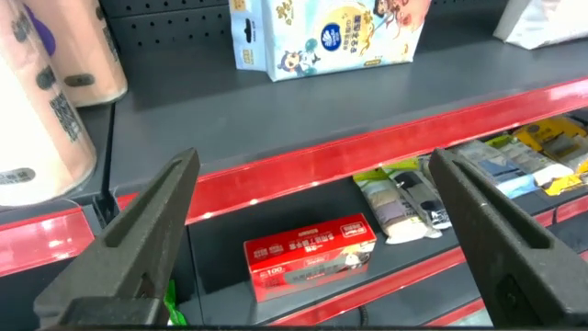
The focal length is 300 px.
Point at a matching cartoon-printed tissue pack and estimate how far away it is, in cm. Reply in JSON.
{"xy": [326, 31], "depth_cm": 35.5}
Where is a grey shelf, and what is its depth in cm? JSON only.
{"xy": [276, 110], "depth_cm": 33.7}
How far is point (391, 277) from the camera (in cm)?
64.5
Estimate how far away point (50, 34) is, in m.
0.300
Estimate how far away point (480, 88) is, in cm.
36.4
